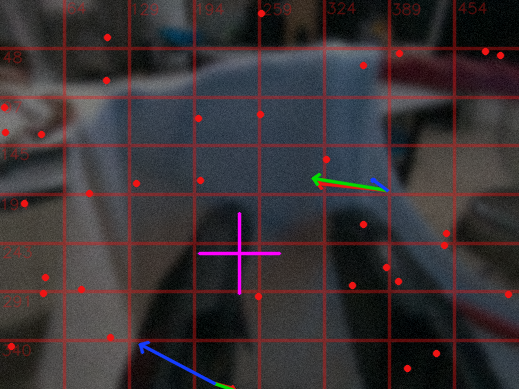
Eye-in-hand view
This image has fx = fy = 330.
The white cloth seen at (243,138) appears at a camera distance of 10 cm.
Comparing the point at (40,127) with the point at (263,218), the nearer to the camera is the point at (263,218).
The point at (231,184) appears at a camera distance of 11 cm.
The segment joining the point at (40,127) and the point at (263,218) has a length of 54 cm.
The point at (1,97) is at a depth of 51 cm.
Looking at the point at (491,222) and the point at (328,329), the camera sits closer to the point at (328,329).
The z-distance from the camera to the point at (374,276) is 7 cm.
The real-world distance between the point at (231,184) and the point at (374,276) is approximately 6 cm.
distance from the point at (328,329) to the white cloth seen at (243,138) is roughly 7 cm
